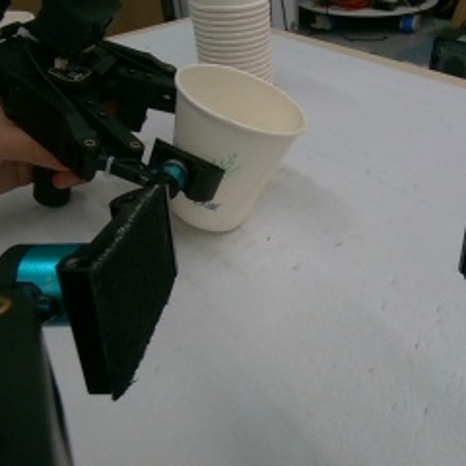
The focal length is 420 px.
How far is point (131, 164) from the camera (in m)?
0.215
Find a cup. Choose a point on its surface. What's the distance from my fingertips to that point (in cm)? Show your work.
Where the fingertips would meet: at (318, 257), depth: about 11.2 cm
Cup: at (232, 94), depth: about 27.0 cm
Ahead = object depth - fingertip depth = 27.0 - 11.2 = 15.8 cm
Right of the fingertips: about -4.3 cm
Down from the fingertips: about -9.5 cm
Distance = sqrt(ahead^2 + right^2 + down^2) = sqrt(15.8^2 + (-4.3)^2 + (-9.5)^2) = 18.9 cm
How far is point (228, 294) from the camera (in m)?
0.237
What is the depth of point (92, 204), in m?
0.304
